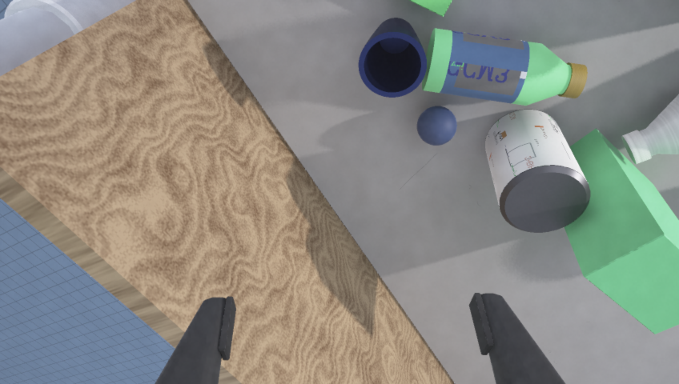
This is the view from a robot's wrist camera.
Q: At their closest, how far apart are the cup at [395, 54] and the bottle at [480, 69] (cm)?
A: 0.6 cm
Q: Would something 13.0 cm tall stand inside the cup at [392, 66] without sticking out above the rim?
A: no
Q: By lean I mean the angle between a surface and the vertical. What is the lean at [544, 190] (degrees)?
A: 90°
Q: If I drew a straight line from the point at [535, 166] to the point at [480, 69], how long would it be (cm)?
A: 9.4 cm
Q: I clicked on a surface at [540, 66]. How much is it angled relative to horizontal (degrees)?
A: 37°
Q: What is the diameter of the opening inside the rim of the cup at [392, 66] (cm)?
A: 4.7 cm
